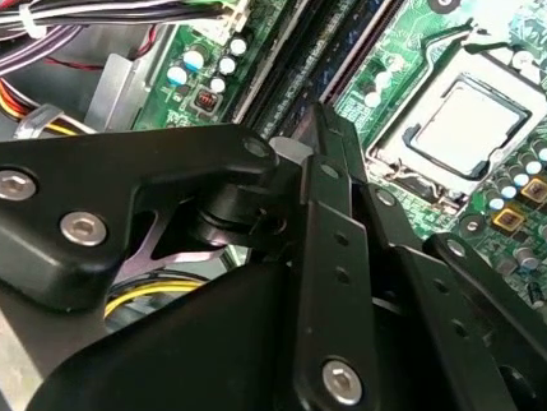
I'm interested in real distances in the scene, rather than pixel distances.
straight-line distance the spot at (x=380, y=213) to the spot at (x=509, y=24): 10.7 centimetres
depth reading for the spot at (x=46, y=152): 8.5 centimetres
the spot at (x=380, y=213) or the spot at (x=509, y=24) in front: The spot at (x=380, y=213)
far object the spot at (x=385, y=179) vs the spot at (x=58, y=337): The spot at (x=385, y=179)
sensor-to-spot at (x=129, y=45) distance: 21.0 centimetres
the spot at (x=524, y=105) observed depth: 19.1 centimetres
